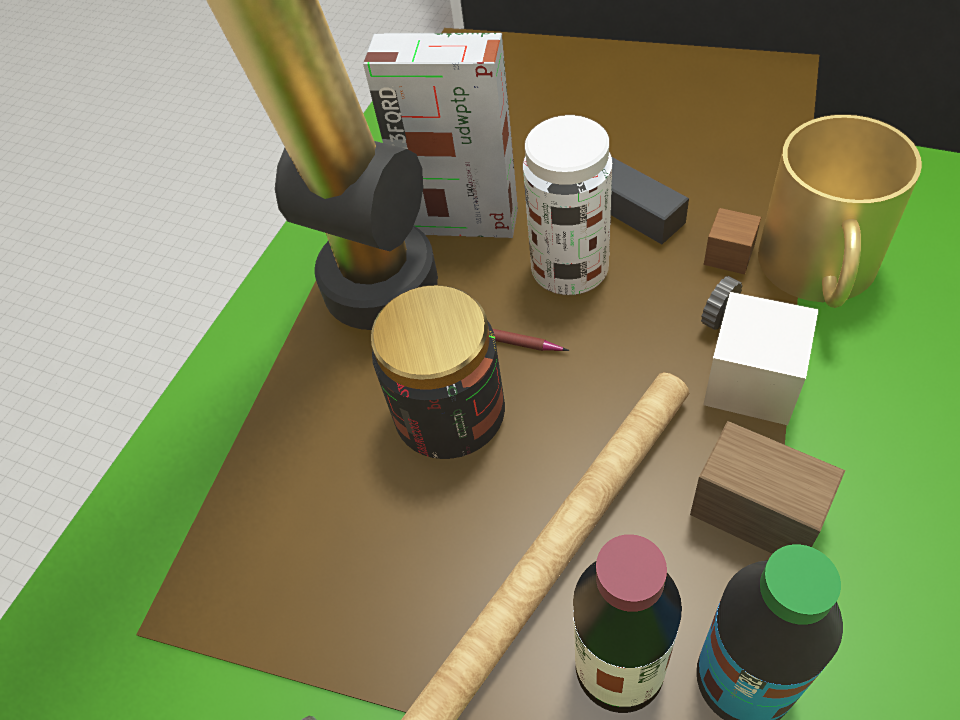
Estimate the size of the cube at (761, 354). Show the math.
Real size ~ 7.8 cm
Edges: (748, 415), (774, 301)
Size in pixels = sqrt((774 - 748)**2 + (415 - 301)**2) = 117 px
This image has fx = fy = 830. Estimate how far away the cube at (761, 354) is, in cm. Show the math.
Distance from the camera = focal length * real size / size in pixels = 830 * 7.8 / 117 = 55.3 cm
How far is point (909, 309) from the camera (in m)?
0.605
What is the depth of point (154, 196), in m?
2.027
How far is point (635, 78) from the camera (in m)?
0.789
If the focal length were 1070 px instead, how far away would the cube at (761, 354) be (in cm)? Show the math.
Distance from the camera = focal length * real size / size in pixels = 1070 * 7.8 / 117 = 71.3 cm
